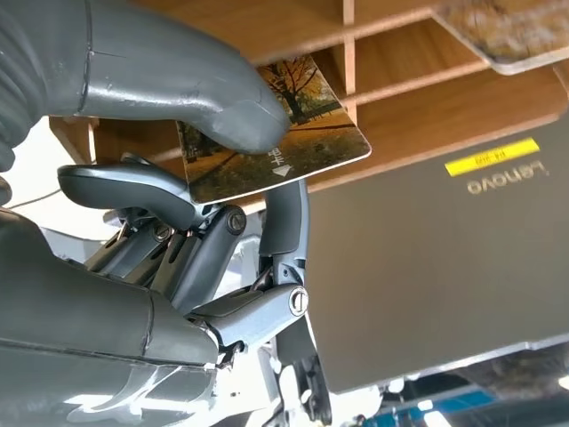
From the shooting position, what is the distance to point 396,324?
255 mm

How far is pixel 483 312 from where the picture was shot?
0.247 meters

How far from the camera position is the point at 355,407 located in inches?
71.39

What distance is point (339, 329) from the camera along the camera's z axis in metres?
0.261

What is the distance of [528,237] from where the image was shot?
0.267 metres

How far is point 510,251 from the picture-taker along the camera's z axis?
0.264 meters

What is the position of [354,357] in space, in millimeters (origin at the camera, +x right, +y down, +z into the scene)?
(45, 93, 248)

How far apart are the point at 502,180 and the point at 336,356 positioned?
184mm

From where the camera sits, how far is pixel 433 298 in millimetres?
259

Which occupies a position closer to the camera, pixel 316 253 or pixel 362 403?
pixel 316 253

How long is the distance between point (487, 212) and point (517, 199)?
24 millimetres

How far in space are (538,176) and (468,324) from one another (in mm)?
131

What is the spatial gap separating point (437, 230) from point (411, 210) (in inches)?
1.02

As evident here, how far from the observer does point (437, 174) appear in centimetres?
31.3

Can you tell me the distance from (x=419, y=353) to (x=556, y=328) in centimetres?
8.2

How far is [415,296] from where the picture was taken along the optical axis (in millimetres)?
262

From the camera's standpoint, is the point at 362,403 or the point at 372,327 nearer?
the point at 372,327

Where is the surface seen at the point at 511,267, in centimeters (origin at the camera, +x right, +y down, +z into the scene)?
(15.2, 3.6, 25.8)

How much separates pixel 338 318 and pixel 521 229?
5.65 inches

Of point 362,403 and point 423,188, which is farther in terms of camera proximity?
point 362,403

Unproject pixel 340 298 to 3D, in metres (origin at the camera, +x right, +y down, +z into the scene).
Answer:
(0.040, 0.060, 0.273)
